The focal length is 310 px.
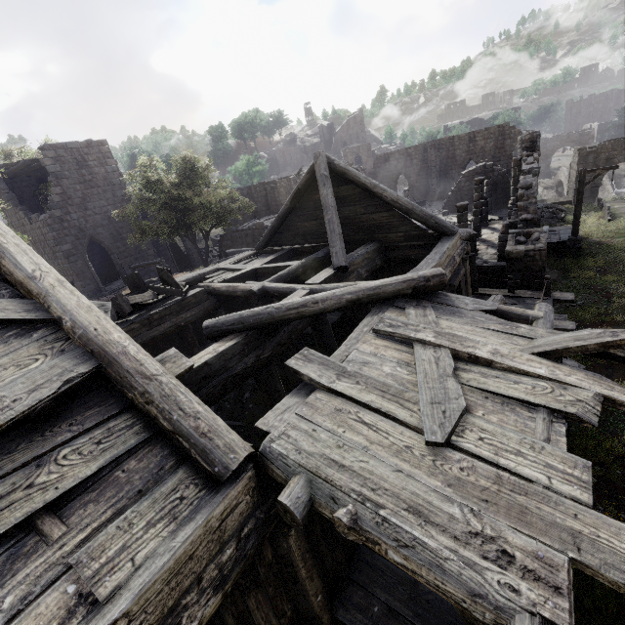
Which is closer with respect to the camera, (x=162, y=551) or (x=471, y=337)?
(x=162, y=551)

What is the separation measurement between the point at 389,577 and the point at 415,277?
4782 mm

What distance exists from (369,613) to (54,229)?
81.9 ft

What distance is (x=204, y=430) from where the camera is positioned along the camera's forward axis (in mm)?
3131

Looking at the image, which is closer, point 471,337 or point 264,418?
point 264,418

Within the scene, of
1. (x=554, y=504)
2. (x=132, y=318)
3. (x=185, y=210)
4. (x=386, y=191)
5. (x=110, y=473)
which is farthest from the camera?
(x=185, y=210)

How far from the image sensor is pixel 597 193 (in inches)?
1245

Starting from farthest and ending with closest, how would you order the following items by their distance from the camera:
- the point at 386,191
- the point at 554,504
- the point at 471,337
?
the point at 386,191 > the point at 471,337 > the point at 554,504

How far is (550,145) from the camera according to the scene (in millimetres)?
54531

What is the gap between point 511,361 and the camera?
412cm

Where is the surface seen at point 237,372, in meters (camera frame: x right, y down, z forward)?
(-1.42, 1.14, 5.94)

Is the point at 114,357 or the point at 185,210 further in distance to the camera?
the point at 185,210

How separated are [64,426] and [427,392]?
390 cm

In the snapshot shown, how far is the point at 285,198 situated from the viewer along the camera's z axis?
29.5m

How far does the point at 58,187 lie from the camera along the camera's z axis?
782 inches

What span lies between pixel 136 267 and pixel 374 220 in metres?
15.0

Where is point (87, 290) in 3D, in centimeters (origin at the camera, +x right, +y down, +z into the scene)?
(-1545, -151, 2145)

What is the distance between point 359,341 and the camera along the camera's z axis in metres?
5.03

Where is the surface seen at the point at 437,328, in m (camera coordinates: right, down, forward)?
(1.96, 0.25, 4.89)

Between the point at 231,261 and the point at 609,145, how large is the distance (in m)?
38.1

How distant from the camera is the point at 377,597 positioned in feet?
14.3

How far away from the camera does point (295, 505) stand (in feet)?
9.32

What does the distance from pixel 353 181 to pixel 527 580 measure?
10.5m
